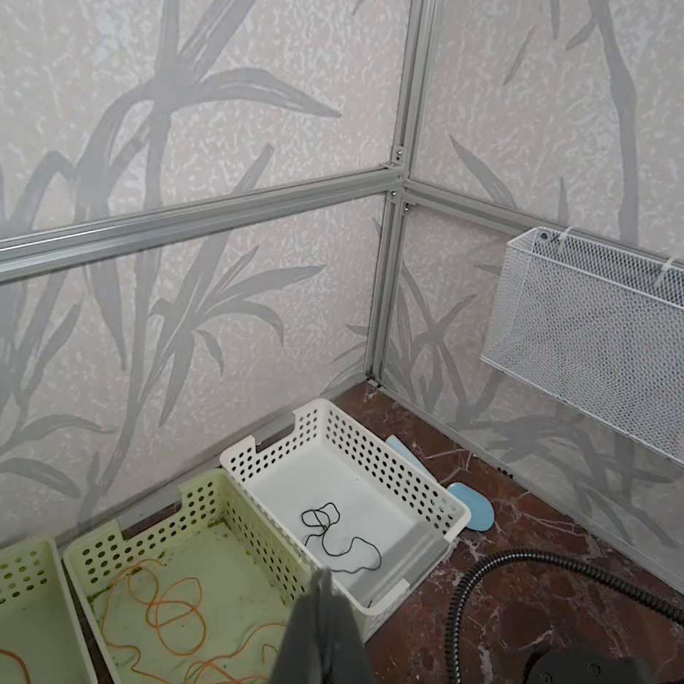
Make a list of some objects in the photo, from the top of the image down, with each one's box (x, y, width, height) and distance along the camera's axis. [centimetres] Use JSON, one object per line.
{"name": "white plastic basket", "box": [220, 399, 251, 239], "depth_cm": 72.9}
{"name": "light blue plastic object", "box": [386, 435, 108, 97], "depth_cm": 73.3}
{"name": "black cord", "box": [300, 501, 83, 73], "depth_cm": 71.3}

